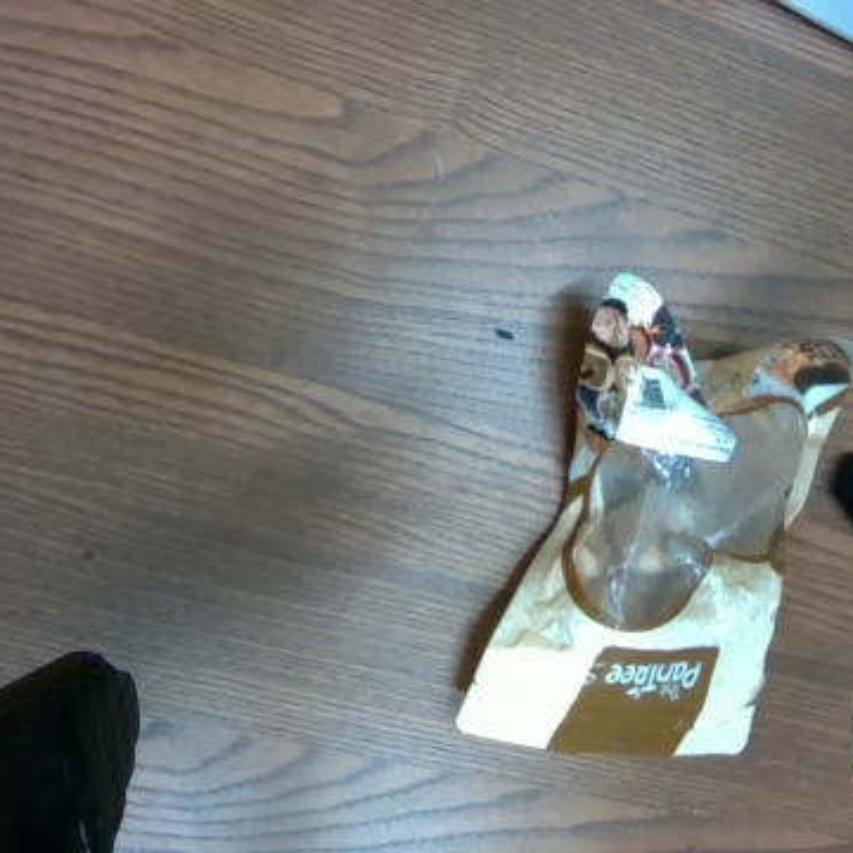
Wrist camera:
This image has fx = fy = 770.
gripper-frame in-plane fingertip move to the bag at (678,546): 3 inches right; 5 inches down.
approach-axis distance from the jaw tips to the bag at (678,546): 8 inches.
